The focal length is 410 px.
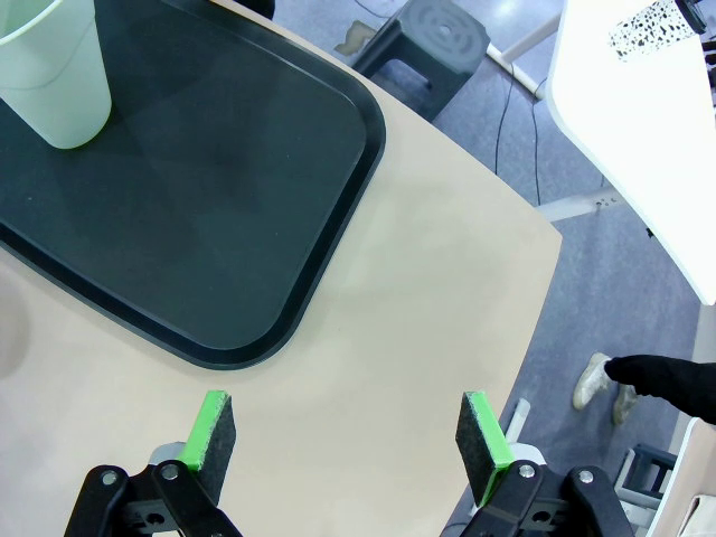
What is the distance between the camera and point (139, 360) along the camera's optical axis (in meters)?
0.264

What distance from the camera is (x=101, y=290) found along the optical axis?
0.254 m

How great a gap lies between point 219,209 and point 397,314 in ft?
0.552

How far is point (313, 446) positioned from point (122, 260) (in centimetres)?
20.9

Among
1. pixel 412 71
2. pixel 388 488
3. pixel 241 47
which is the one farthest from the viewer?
pixel 412 71

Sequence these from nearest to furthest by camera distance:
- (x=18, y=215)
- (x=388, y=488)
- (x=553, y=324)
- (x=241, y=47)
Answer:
1. (x=18, y=215)
2. (x=241, y=47)
3. (x=388, y=488)
4. (x=553, y=324)

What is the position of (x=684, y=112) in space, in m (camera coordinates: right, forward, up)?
(0.700, 0.609, 0.357)

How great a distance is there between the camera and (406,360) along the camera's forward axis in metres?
0.340

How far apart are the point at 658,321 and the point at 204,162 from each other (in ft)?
8.152

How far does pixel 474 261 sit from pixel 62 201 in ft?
1.185

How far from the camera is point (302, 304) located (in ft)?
0.966

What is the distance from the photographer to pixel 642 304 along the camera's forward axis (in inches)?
71.72

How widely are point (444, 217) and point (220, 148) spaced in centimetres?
20.4

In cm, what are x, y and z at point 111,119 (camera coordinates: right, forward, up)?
(-19.8, 26.1, 12.6)

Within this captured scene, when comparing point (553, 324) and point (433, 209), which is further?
point (553, 324)

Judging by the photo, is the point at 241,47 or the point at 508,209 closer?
the point at 241,47

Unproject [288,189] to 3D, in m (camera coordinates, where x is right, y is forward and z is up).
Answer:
(-0.056, 0.309, 0.069)

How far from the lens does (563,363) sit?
1.546 m

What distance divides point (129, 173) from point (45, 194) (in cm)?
7.4

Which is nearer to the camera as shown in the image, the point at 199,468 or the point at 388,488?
the point at 199,468

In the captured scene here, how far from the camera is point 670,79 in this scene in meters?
0.599

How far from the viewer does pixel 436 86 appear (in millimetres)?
1015

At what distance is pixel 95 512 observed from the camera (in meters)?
0.070
